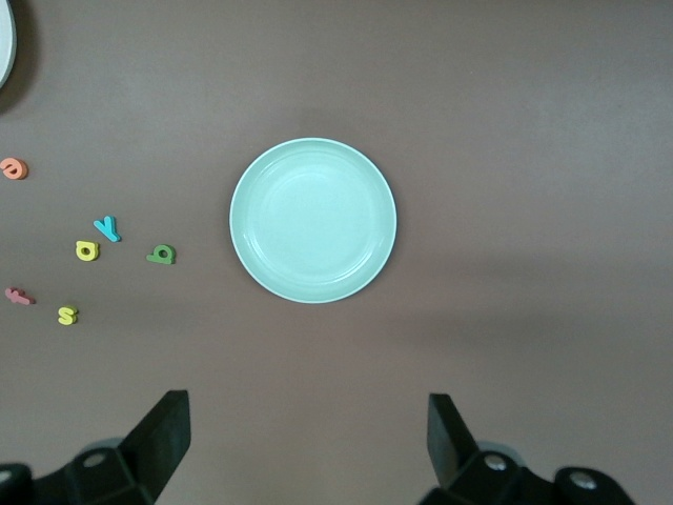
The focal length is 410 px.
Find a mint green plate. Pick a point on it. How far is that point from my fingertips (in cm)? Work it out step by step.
Where the fingertips would meet: at (312, 402), depth ≈ 16.4 cm
Mint green plate: at (313, 218), depth ≈ 50.5 cm
Ahead = object depth - fingertip depth = 50.5 - 16.4 = 34.1 cm
Right of the fingertips ≈ -2.0 cm
Down from the fingertips ≈ -10.4 cm
Total distance = sqrt(ahead^2 + right^2 + down^2) = sqrt(34.1^2 + (-2.0)^2 + (-10.4)^2) = 35.7 cm
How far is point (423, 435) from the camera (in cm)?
56.9
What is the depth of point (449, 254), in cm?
51.7
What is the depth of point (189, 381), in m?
0.562
